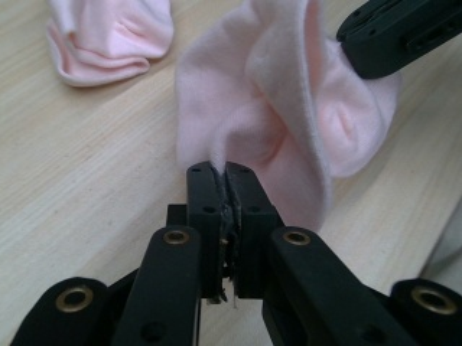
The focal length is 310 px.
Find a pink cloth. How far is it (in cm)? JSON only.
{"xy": [109, 33], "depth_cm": 17.0}
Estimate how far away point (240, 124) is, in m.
0.105
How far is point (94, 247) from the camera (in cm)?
13.4
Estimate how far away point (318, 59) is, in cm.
10.1
